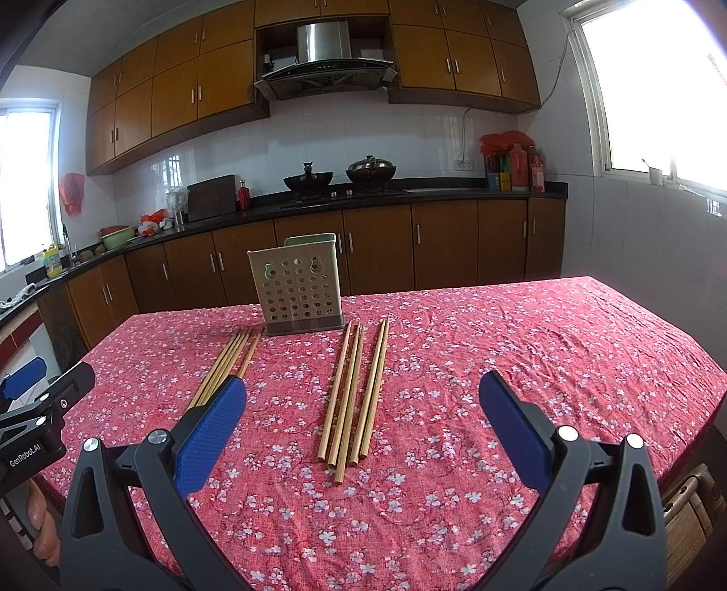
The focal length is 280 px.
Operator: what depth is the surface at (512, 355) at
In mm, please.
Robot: 327 mm
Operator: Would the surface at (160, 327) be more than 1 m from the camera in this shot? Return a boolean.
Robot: False
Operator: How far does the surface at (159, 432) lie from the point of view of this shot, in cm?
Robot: 6.2 cm
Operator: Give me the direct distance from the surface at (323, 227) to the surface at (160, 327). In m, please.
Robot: 1.094 m
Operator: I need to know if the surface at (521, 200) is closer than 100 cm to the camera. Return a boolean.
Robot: False
